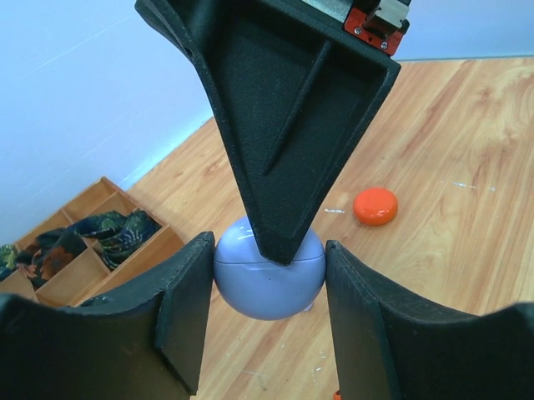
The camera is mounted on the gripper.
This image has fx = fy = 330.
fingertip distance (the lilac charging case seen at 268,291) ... 0.025 m.
